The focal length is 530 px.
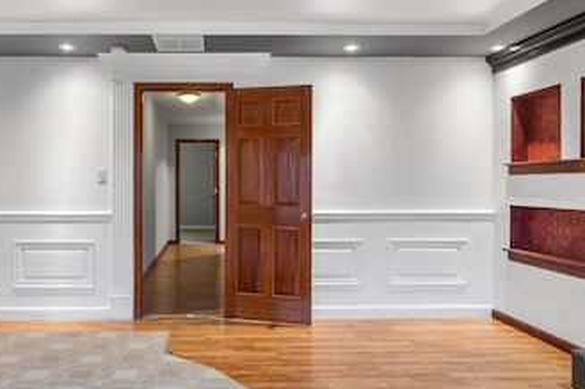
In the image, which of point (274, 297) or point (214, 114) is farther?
point (214, 114)

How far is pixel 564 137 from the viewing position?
4.42 m

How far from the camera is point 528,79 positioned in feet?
15.6

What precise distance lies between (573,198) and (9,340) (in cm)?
420

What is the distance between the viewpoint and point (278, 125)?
4743mm

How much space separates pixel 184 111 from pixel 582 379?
298 inches

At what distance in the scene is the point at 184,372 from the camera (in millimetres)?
2994

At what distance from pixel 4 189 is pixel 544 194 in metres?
4.60

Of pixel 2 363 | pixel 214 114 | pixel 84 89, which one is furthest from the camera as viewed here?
pixel 214 114

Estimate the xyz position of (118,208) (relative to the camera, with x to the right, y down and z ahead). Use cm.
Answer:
(-160, 13, 465)

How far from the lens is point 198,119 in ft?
34.4

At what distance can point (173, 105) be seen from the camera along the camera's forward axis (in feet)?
28.7

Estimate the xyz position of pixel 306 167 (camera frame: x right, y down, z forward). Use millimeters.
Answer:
(95, -228, 4690)

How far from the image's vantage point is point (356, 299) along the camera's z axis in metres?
5.00

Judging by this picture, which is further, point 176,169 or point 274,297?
point 176,169

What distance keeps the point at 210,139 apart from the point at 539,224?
22.4ft

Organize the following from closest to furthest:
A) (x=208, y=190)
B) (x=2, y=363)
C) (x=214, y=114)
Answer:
(x=2, y=363)
(x=214, y=114)
(x=208, y=190)

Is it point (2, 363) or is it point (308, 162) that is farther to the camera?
point (308, 162)

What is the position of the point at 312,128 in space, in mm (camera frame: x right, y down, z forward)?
(142, -577, 4783)

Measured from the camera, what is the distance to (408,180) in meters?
5.12

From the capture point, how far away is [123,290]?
464 centimetres

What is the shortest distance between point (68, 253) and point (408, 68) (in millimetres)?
3542

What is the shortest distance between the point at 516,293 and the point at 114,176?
3.67 metres
